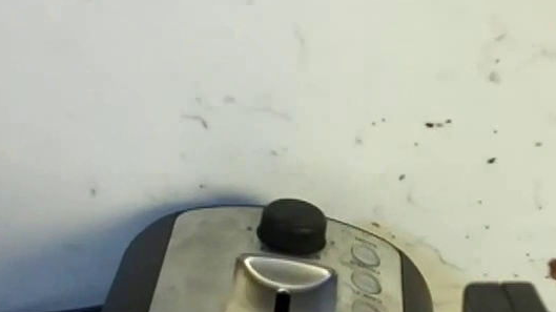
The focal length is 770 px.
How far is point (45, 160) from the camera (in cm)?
35.2
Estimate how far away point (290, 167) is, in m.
0.355
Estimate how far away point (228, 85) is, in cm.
33.4
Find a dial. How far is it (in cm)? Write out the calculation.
Pixel: (293, 227)
Edges: (260, 222), (325, 231)
Apparent size = sqrt((325 - 260)^2 + (231 - 222)^2) = 66 px
True size: about 2.7 cm
Distance = focal length * true size / apparent size = 770 * 2.7 / 66 = 31.5 cm
